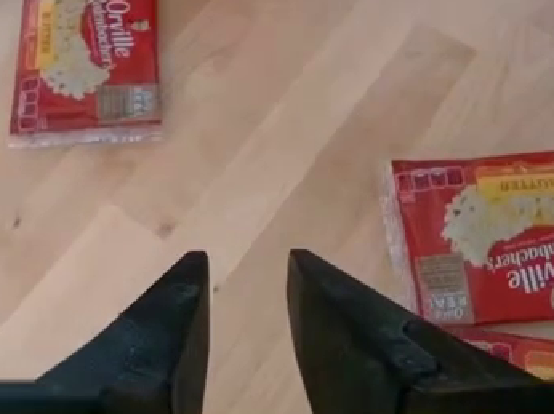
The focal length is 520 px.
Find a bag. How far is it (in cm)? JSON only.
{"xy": [85, 39], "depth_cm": 37.5}
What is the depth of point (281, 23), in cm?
39.2
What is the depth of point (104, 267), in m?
0.326
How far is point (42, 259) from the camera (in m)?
0.329
